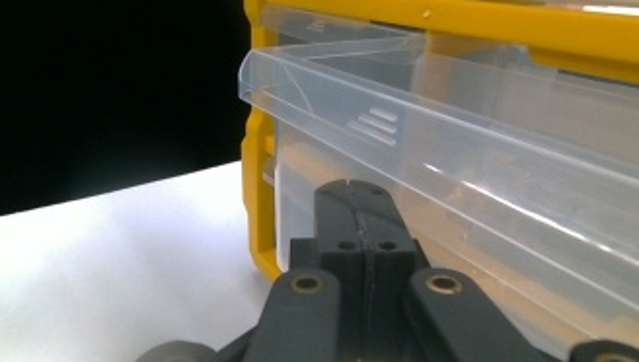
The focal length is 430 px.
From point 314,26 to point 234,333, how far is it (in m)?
0.201

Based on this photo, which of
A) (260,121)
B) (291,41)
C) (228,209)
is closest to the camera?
(291,41)

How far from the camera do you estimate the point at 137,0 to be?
87.8 centimetres

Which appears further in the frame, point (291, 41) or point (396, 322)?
point (291, 41)

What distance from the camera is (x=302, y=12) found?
223 millimetres

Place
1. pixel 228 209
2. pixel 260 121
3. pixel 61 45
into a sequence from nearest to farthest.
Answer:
1. pixel 260 121
2. pixel 228 209
3. pixel 61 45

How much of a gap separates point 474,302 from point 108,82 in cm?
99.2

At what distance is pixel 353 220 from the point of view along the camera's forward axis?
0.319 feet

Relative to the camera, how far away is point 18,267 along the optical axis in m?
0.332

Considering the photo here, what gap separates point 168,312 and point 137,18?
788 mm

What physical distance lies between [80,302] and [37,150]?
29.23 inches

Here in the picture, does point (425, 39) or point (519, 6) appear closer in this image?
point (519, 6)

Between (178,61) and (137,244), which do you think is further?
(178,61)

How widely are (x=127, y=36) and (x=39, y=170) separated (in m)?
0.350

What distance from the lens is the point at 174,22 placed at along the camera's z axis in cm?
93.4

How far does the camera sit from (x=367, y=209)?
0.103 m

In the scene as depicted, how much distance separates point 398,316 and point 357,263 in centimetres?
1.3

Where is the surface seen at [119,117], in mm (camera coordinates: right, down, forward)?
(-450, -143, 945)

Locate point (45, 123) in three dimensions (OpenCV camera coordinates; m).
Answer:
(-0.573, -0.120, 0.873)

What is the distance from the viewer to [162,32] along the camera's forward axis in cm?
92.8

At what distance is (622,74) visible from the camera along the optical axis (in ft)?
0.402

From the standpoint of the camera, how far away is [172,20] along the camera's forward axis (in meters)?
0.931

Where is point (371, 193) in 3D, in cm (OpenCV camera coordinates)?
(1.4, 0.4, 11.9)
